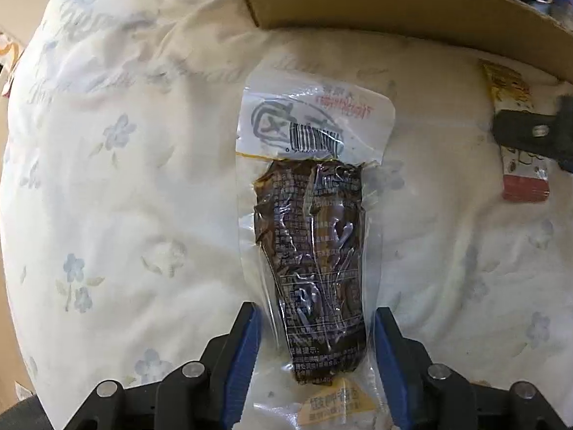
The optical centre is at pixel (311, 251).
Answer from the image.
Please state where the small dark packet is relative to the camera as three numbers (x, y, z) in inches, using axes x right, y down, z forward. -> [-0.1, -0.4, 4.5]
